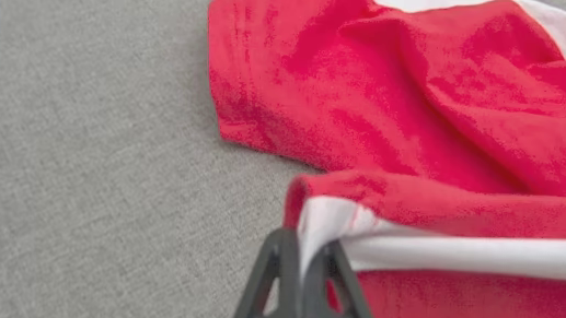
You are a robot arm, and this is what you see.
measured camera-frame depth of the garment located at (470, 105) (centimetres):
25.9
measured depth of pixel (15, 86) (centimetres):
25.9
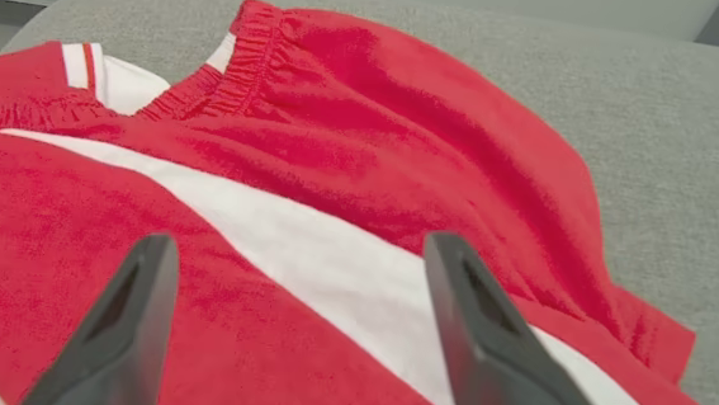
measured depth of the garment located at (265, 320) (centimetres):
17.3
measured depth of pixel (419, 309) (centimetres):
18.0
